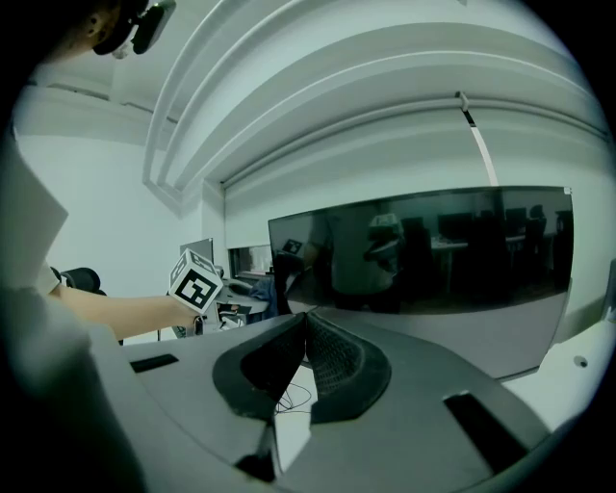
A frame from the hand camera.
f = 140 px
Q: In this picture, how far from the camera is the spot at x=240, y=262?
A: 130.0cm
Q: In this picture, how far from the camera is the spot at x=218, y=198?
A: 121.9cm
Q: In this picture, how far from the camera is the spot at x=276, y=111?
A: 60.7cm
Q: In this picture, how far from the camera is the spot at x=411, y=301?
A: 18.4cm
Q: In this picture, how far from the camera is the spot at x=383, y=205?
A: 19.8cm
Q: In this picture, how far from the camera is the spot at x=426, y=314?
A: 17.2cm
